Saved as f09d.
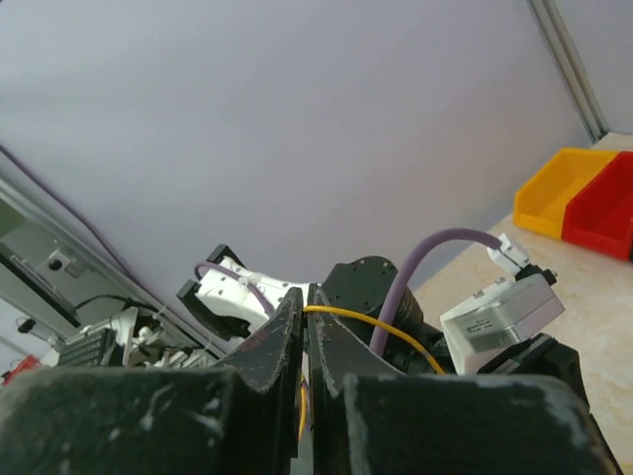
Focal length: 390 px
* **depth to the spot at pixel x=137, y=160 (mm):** 750
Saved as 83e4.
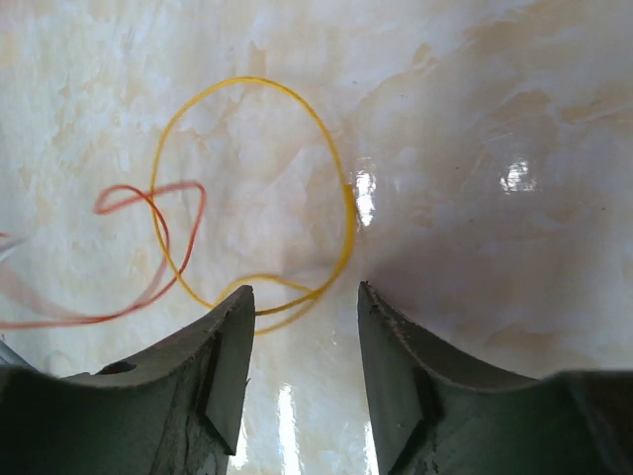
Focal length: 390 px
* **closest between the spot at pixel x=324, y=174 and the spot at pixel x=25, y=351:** spot at pixel x=324, y=174
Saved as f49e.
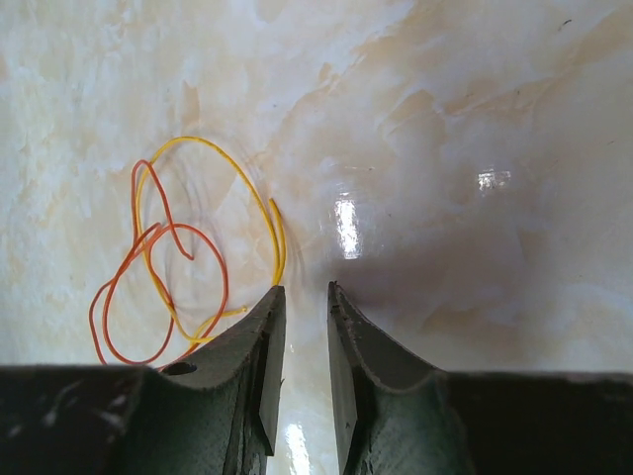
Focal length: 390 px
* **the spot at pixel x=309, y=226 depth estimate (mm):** 154
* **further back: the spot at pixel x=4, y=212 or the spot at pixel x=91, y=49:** spot at pixel x=4, y=212
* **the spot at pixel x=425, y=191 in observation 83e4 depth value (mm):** 131
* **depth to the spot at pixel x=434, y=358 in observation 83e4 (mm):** 81
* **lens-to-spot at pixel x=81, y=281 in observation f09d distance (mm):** 806
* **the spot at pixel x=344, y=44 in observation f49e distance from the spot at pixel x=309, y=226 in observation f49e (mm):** 66
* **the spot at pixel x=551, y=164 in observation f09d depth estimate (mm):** 786
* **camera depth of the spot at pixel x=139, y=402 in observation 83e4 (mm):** 49
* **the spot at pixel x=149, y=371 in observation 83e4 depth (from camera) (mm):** 70
